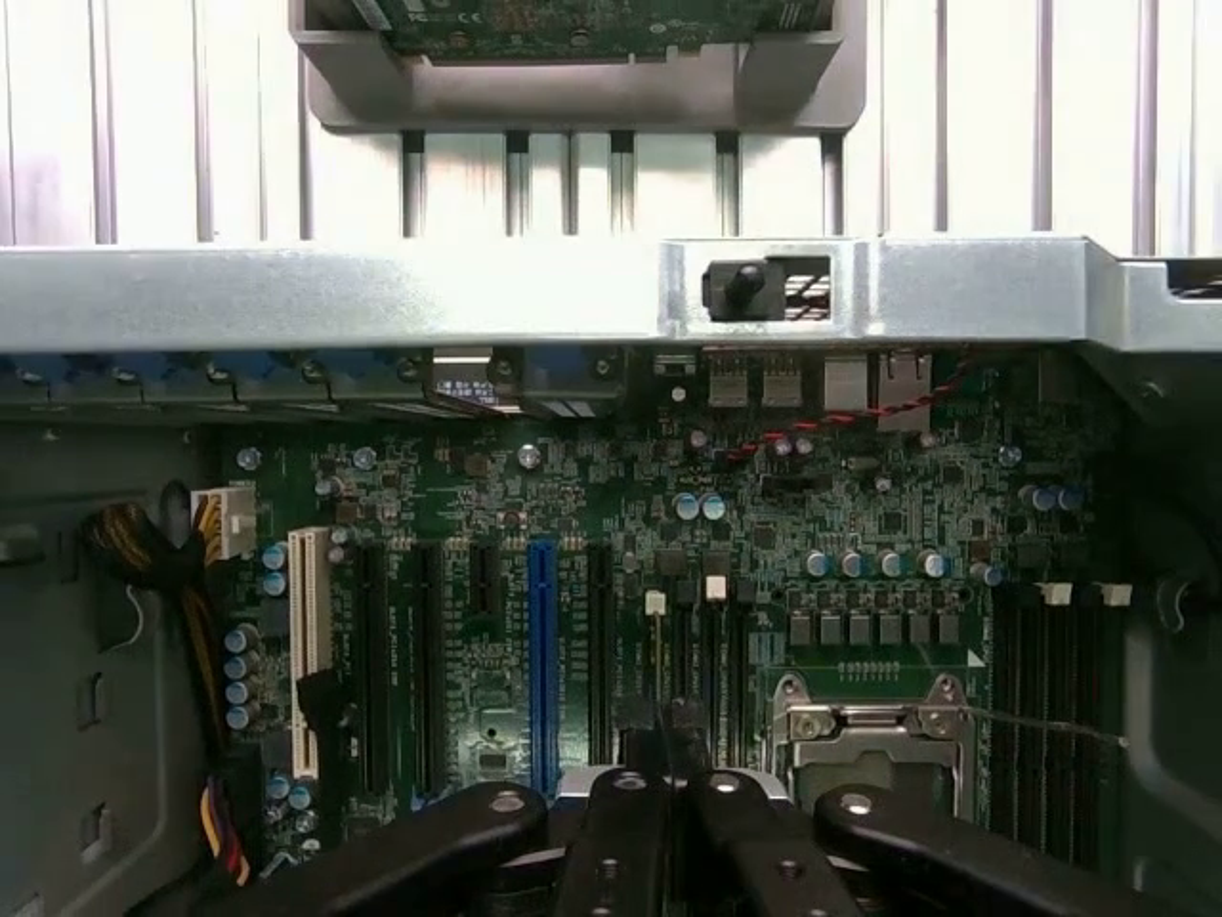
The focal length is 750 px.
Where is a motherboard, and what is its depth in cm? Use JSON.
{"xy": [503, 587], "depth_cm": 27.0}
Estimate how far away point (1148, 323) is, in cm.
13.2
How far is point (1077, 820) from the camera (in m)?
0.269
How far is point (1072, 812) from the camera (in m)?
0.268
